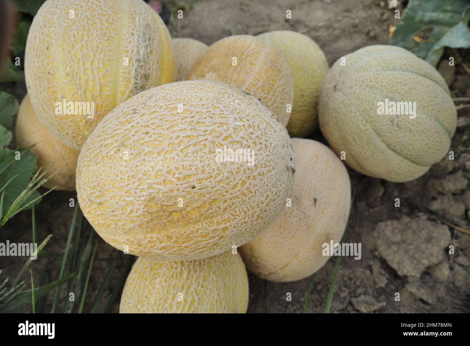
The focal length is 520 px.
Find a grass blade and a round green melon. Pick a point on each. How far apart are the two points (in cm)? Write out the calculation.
Grass blade: at (338, 262), depth: about 59.4 cm
Round green melon: at (387, 113), depth: about 58.7 cm
Offset across the image: about 17.7 cm
Depth offset = 59.4 - 58.7 = 0.7 cm
Distance = sqrt(offset across the image^2 + depth offset^2) = sqrt(17.7^2 + 0.7^2) = 17.7 cm
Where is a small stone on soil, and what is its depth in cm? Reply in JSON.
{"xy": [412, 243], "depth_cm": 62.8}
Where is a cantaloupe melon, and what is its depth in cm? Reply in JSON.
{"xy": [186, 171], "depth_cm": 43.7}
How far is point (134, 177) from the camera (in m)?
0.44
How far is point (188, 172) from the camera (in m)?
0.44
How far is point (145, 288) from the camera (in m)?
0.52
